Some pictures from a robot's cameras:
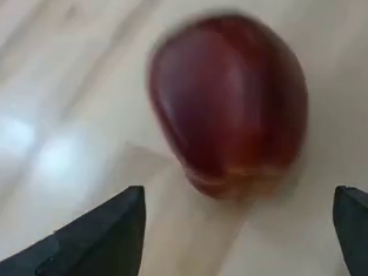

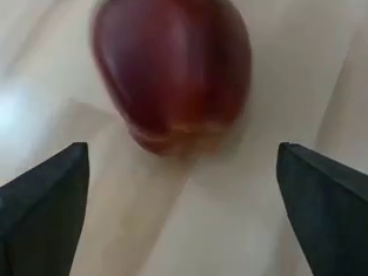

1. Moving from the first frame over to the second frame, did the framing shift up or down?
Down
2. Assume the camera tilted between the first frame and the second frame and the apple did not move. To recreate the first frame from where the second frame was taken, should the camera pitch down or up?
Up
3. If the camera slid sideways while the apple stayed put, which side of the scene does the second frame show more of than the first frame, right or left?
Right
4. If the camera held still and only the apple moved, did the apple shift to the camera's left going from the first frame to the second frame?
Yes
